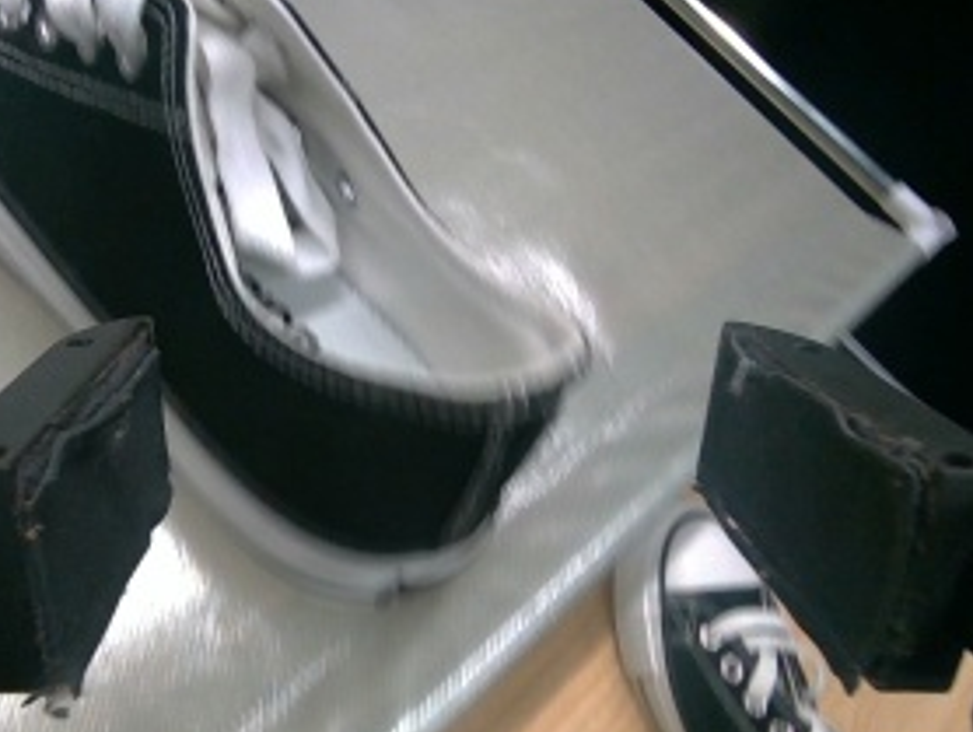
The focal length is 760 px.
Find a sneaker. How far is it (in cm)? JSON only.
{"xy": [106, 99], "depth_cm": 15.8}
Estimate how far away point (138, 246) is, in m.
0.158
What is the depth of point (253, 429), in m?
0.150
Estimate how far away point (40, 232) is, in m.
0.169
